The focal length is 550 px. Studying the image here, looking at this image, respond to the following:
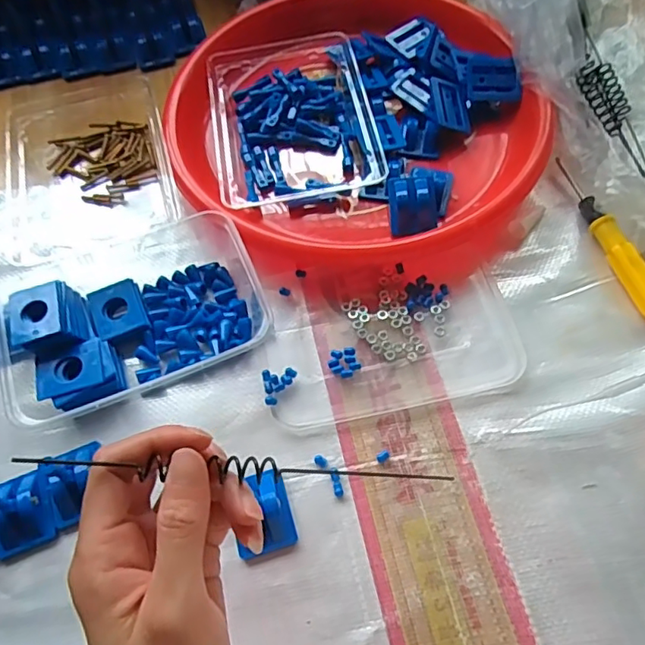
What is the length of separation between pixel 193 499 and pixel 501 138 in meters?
0.37

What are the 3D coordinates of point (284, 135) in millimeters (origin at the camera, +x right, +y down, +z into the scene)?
(-31, -156, 460)

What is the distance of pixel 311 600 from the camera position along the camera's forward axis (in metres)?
0.30

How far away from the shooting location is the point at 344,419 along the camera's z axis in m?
0.35

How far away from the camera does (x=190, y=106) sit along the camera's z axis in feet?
1.48

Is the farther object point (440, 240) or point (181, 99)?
point (181, 99)

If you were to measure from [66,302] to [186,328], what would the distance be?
0.08 meters

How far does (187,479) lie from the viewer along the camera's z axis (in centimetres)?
21.8

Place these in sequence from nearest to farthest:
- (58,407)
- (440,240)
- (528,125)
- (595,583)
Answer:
(595,583) → (58,407) → (440,240) → (528,125)

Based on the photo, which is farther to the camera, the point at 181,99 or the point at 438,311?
the point at 181,99

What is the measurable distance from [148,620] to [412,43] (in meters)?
0.49

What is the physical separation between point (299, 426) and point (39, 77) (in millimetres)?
452

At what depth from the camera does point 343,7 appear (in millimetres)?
495

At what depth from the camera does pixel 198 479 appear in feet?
0.72

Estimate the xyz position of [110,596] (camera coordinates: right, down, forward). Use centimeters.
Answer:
(-7.9, 10.2, 20.6)

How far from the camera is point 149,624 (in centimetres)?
19.7

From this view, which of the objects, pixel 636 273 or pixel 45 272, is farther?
pixel 45 272

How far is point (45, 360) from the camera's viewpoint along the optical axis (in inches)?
14.17

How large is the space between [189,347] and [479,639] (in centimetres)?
24.5

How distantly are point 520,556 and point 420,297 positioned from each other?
172 millimetres

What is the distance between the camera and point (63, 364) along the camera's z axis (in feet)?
1.17

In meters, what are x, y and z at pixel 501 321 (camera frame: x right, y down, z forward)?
(0.121, -0.001, 0.373)

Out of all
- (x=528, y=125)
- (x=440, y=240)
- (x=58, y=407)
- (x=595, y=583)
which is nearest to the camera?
(x=595, y=583)
